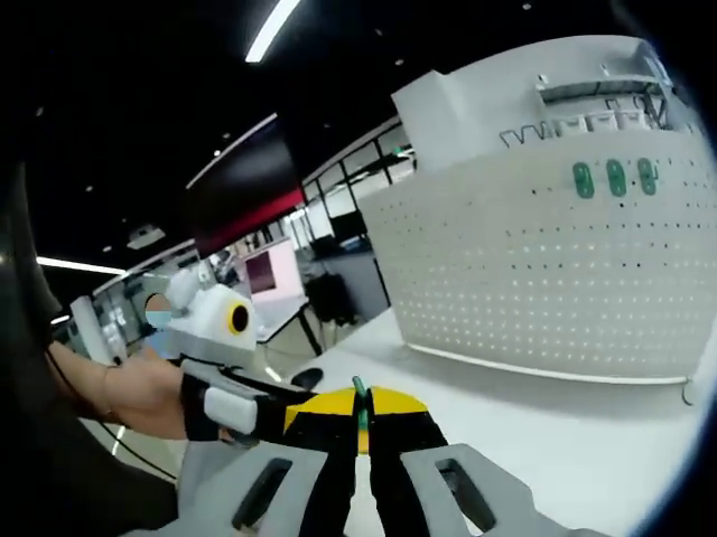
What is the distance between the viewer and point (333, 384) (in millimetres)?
514

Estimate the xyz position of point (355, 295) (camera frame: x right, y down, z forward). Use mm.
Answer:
(-84, 224, 2804)

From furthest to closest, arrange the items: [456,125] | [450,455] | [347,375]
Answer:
1. [456,125]
2. [347,375]
3. [450,455]

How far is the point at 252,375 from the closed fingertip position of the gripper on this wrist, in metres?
0.121

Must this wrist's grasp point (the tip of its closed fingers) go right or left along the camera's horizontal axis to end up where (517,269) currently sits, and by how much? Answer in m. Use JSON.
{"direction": "right", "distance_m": 0.216}

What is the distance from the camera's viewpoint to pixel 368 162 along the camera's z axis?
13.390 ft

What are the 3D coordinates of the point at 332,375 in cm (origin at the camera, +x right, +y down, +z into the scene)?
(-7.6, 24.5, 55.1)

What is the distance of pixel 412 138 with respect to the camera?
2.532 m

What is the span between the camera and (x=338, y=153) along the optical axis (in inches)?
173.36

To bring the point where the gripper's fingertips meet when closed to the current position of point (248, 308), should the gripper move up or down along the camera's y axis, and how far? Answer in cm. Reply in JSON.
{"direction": "up", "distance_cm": 2.9}

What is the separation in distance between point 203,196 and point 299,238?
209.95 inches

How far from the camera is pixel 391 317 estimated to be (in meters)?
0.764

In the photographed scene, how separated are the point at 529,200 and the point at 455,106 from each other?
268.6 centimetres

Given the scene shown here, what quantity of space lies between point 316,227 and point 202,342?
19.826 feet

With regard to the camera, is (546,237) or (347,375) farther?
(347,375)

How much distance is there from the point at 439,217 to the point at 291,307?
623 millimetres

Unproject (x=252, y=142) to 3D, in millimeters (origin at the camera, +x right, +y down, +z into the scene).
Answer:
(-369, -452, 641)

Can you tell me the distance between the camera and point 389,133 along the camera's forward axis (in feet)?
11.396

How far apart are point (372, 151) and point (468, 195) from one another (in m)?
4.194

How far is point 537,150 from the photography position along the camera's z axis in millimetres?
206

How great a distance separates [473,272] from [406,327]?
241 millimetres

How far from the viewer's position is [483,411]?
0.996 ft

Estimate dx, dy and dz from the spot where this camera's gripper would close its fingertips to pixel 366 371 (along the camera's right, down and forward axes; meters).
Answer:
(-0.002, 0.168, 0.398)

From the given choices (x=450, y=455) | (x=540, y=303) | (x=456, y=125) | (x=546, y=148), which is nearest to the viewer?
(x=450, y=455)

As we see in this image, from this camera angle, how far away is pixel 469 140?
2.129 metres

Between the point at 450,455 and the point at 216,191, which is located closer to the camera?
the point at 450,455

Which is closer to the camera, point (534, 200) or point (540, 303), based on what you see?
point (534, 200)
